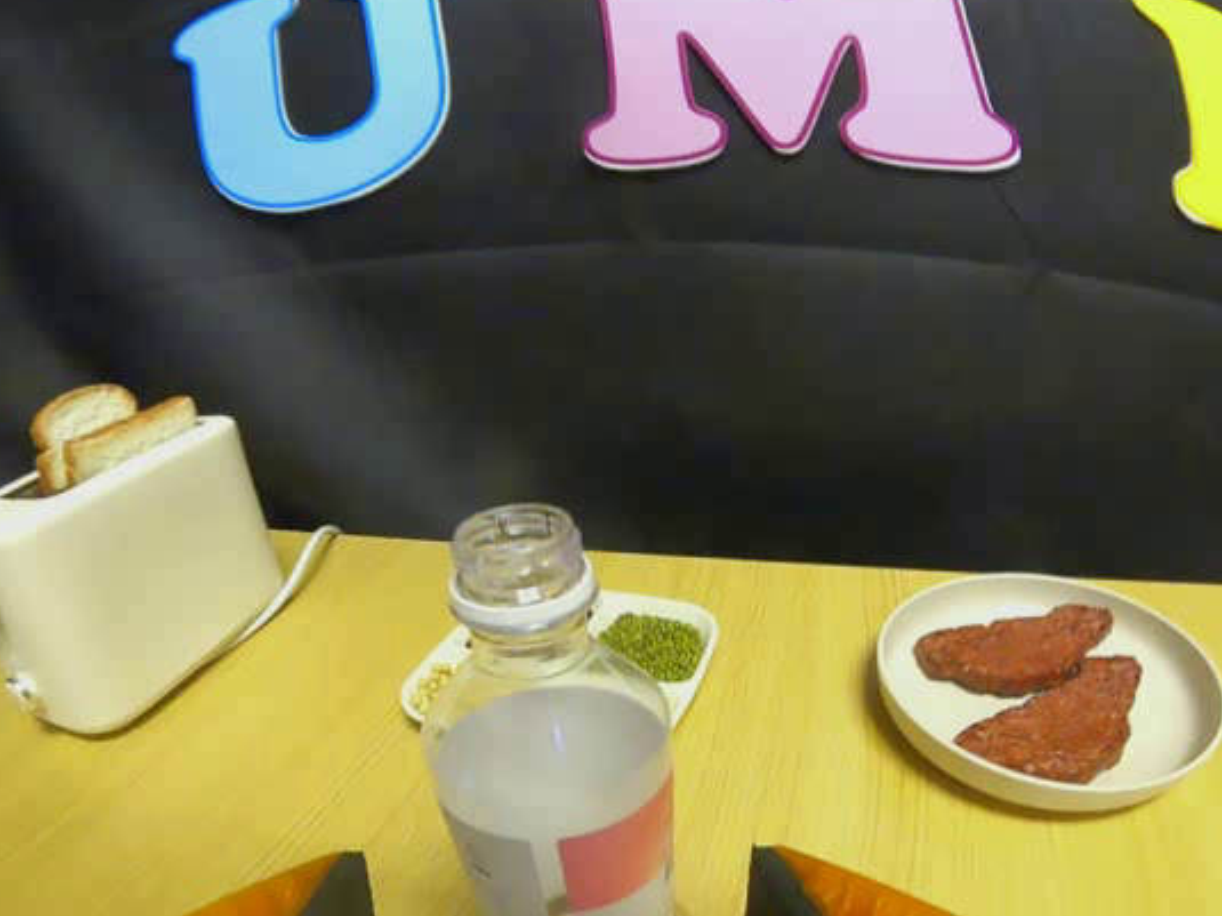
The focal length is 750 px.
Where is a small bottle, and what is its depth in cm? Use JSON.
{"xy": [542, 722], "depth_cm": 14.3}
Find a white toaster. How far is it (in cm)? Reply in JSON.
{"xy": [117, 574], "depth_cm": 39.3}
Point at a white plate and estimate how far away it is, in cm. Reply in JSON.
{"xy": [1182, 695], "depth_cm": 28.8}
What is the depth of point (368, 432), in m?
0.67
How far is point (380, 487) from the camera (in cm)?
69.8
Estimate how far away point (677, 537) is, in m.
0.64
